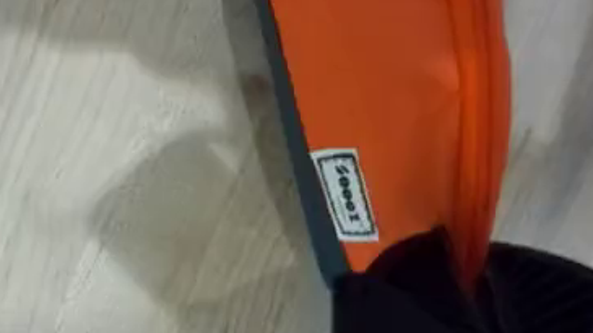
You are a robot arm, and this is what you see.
extra camera distance the spot at <559, 21> compared to the spot at <309, 134> = 3 inches
estimated depth of the spot at <95, 177> = 10 inches
depth at the spot at <231, 286> = 11 inches
the spot at <233, 98> depth (from camera) = 10 inches
the spot at <231, 286> distance from the spot at <559, 21> = 8 inches
depth of the spot at <216, 147> = 10 inches
the spot at <34, 228> camera range = 10 inches
